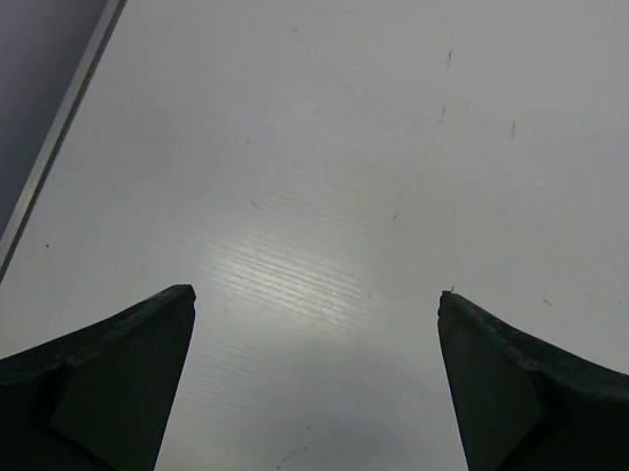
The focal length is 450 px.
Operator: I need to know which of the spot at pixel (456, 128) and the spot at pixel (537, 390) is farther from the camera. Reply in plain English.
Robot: Looks like the spot at pixel (456, 128).
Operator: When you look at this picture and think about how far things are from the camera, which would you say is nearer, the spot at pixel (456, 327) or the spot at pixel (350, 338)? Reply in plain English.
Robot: The spot at pixel (456, 327) is the nearer one.
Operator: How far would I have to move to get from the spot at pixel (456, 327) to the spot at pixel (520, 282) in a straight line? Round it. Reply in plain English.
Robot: 0.27 m or so.
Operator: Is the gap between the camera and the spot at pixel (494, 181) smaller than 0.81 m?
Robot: yes
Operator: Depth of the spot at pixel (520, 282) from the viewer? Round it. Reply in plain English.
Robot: 0.36 m from the camera.
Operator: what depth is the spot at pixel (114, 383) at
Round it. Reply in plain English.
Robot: That's 0.10 m.
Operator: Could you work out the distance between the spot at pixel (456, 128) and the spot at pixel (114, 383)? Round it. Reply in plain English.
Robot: 0.36 m or so.
